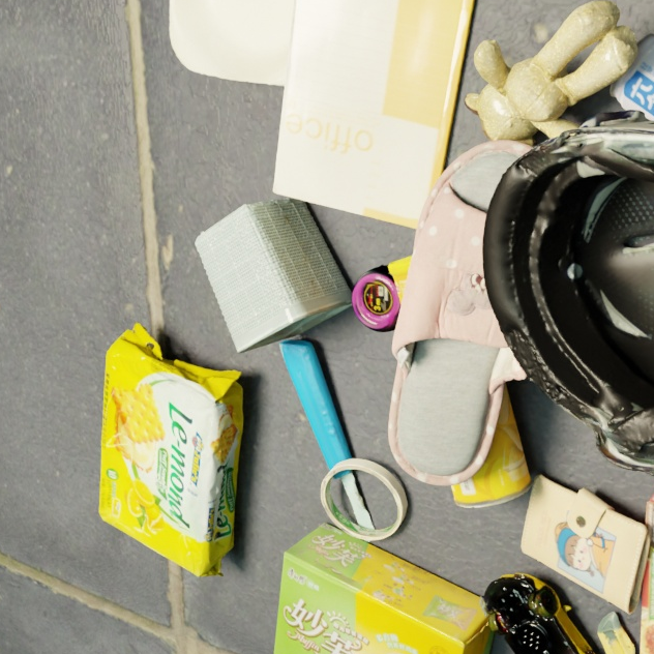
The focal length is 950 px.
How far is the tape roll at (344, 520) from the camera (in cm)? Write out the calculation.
Edges: (320, 500), (408, 501)
Real size parallel to the image plane ≈ 8.5 cm
Size in the image = √((408 − 320)² + (501 − 500)²) = 88 px
Distance from the camera = focal length × real size ÷ size in the image = 950 × 8.5 ÷ 88 = 91.8 cm
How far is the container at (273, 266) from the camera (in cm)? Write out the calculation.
Edges: (247, 204), (299, 334)
Real size parallel to the image plane ≈ 12.6 cm
Size in the image = √((299 − 247)² + (334 − 204)²) = 140 px
Distance from the camera = focal length × real size ÷ size in the image = 950 × 12.6 ÷ 140 = 85.5 cm
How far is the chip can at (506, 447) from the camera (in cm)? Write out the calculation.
Edges: (408, 256), (481, 508)
Real size parallel to the image plane ≈ 21.8 cm
Size in the image = √((481 − 408)² + (508 − 256)²) = 262 px
Distance from the camera = focal length × real size ÷ size in the image = 950 × 21.8 ÷ 262 = 79.0 cm
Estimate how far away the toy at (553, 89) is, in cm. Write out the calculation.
Edges: (465, 104), (636, 40)
Real size parallel to the image plane ≈ 12.7 cm
Size in the image = √((636 − 465)² + (104 − 40)²) = 183 px
Distance from the camera = focal length × real size ÷ size in the image = 950 × 12.7 ÷ 183 = 65.9 cm
